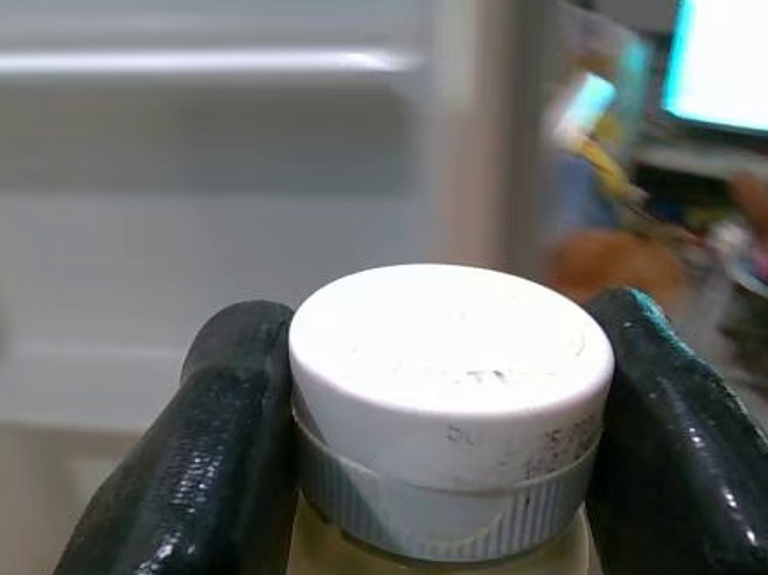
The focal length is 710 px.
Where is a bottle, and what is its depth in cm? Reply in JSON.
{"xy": [450, 382], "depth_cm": 7.1}
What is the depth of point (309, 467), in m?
0.08
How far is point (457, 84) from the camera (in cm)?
30.0
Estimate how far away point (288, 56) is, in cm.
30.6
